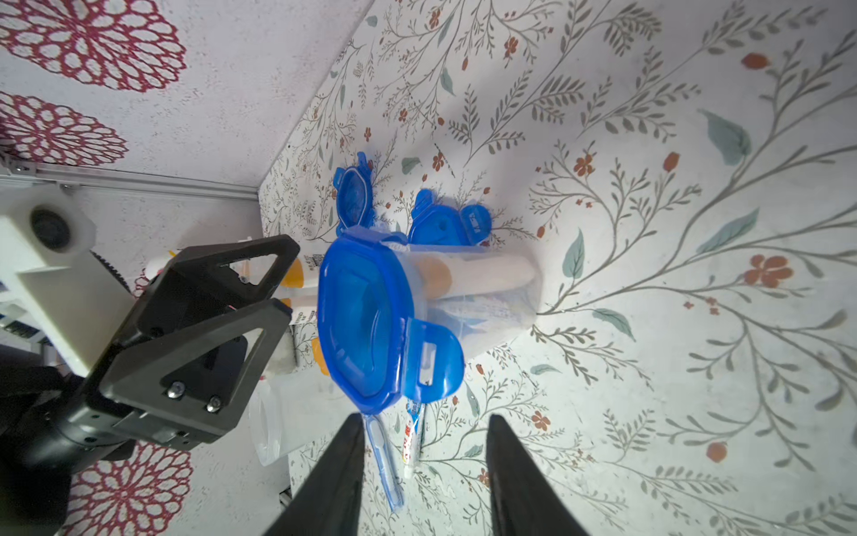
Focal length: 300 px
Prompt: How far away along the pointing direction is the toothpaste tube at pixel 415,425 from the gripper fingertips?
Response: Something like 16.5 cm.

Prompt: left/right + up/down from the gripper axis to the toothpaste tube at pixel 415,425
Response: It's 1.3 cm left and 21.9 cm down in the gripper's frame.

